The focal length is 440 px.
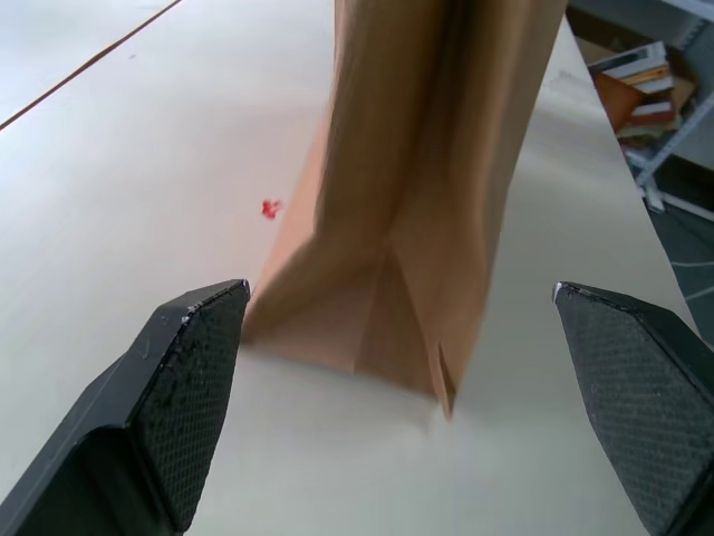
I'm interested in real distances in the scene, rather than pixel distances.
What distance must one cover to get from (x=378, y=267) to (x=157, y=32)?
0.25 meters

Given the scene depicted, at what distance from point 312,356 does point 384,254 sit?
5.6cm

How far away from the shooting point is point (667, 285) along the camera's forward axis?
27.2cm

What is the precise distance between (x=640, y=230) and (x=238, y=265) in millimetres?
280

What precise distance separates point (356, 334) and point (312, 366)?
24 millimetres

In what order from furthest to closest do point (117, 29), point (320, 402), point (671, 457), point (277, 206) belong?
point (117, 29) → point (277, 206) → point (320, 402) → point (671, 457)

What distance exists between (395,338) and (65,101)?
0.723ft

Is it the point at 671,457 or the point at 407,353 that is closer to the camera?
the point at 671,457

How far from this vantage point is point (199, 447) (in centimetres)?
7.0

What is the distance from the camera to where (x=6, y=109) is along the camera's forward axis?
0.22 m

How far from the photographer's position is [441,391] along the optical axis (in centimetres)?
18.2

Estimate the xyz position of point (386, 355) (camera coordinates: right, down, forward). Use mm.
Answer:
(12, 37, 187)

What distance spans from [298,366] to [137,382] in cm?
11.8

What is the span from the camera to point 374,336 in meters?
0.19

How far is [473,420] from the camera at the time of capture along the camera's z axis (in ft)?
0.58

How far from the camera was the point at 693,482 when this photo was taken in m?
0.06

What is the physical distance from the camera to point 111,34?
293 millimetres

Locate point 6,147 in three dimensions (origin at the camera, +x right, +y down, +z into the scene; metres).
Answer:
(-0.167, -0.058, 0.206)

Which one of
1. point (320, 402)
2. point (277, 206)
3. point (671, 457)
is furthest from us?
point (277, 206)

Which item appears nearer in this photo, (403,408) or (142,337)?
(142,337)

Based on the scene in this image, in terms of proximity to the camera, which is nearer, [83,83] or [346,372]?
[346,372]

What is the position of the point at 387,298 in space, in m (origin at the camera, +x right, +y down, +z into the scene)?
(0.014, 0.013, 0.200)

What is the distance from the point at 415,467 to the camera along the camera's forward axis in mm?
162
